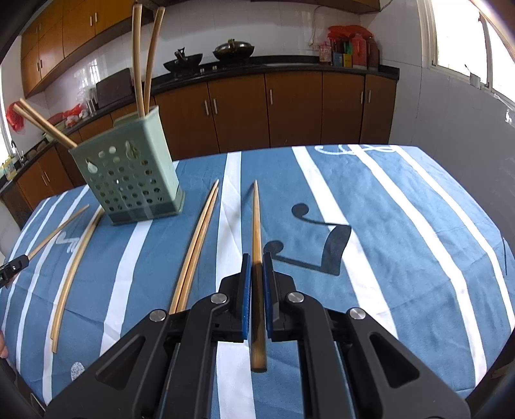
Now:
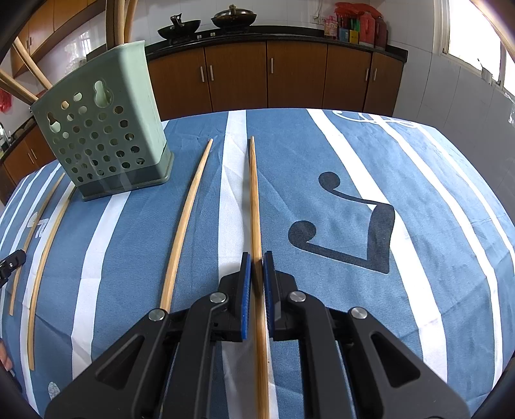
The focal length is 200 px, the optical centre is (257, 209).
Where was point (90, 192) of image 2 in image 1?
[119, 219]
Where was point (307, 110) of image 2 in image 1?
[293, 149]
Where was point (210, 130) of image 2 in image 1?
[212, 171]
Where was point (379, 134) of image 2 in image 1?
[354, 164]
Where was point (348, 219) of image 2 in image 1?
[309, 238]
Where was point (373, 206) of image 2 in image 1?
[333, 227]
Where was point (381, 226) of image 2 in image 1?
[336, 242]
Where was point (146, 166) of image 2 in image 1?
[165, 202]
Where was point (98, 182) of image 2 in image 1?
[126, 212]
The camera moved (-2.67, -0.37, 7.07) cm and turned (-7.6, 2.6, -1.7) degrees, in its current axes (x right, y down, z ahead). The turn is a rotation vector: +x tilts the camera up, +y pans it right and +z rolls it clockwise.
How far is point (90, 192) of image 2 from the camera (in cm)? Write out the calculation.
Same point in image 1: (119, 219)
Lens distortion: too large to triangulate
Depth by eye: about 17.7 cm
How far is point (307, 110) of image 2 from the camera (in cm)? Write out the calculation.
Same point in image 1: (293, 149)
Lens distortion: too large to triangulate
Depth by eye: about 30.3 cm
